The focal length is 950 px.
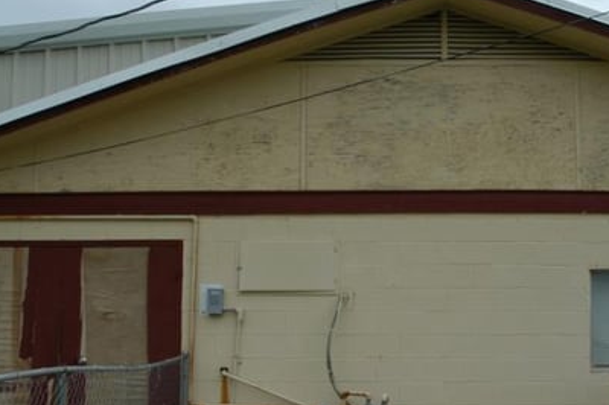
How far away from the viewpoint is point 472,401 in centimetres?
873

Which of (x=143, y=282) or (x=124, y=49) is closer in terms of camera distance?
(x=143, y=282)

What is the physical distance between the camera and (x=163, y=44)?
12.3m

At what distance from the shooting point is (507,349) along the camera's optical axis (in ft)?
28.8

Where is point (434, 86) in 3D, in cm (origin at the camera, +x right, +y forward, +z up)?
(126, 914, 112)

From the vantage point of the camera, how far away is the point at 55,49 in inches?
477

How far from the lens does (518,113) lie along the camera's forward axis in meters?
9.04

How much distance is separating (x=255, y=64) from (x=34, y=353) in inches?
137

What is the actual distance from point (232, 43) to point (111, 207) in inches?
78.0

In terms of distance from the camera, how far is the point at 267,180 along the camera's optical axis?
29.9ft

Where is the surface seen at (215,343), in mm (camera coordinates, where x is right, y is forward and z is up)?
(-840, 8974, -1334)

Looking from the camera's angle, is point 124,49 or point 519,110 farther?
point 124,49

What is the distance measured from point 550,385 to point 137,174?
4416 millimetres

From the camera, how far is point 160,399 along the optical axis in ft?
27.3

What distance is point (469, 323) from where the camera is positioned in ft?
28.9

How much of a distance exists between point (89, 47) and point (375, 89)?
463 centimetres

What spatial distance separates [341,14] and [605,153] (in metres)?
2.83

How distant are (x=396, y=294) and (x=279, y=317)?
3.71ft

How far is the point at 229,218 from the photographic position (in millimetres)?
9124

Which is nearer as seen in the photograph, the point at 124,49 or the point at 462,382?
the point at 462,382

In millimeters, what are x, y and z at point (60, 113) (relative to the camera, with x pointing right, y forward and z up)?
(-2185, 8785, 791)
